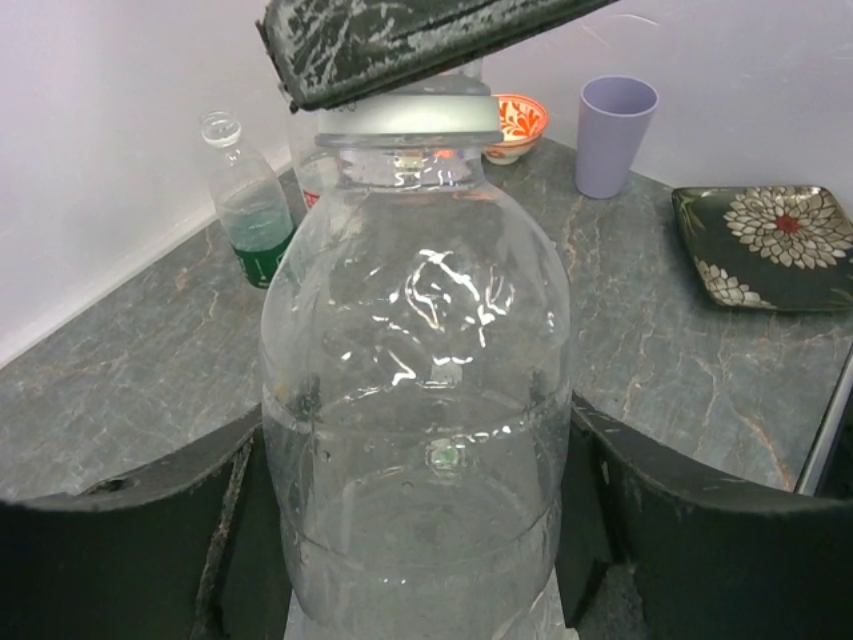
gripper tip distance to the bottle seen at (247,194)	379 millimetres
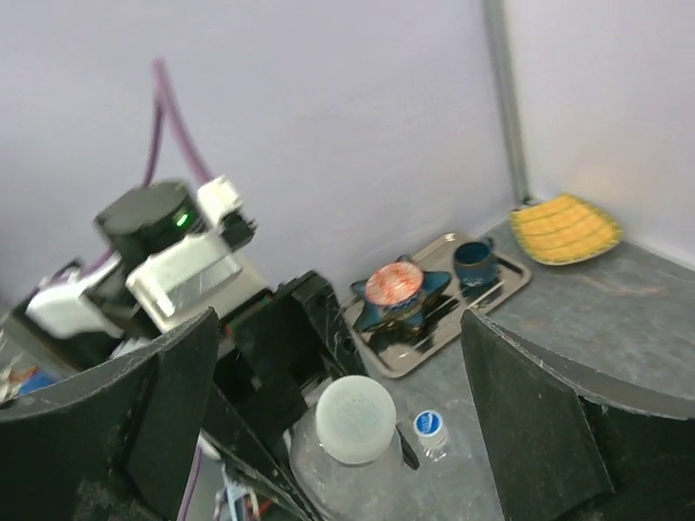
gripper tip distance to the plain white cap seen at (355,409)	42 millimetres
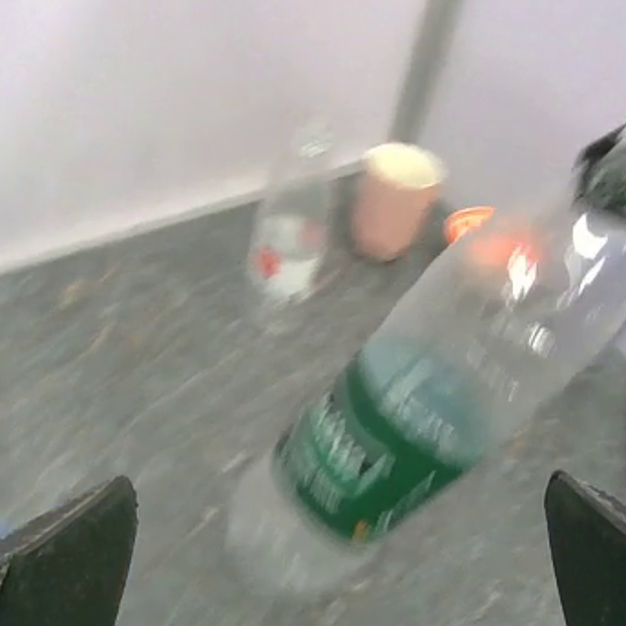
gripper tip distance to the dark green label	93 millimetres
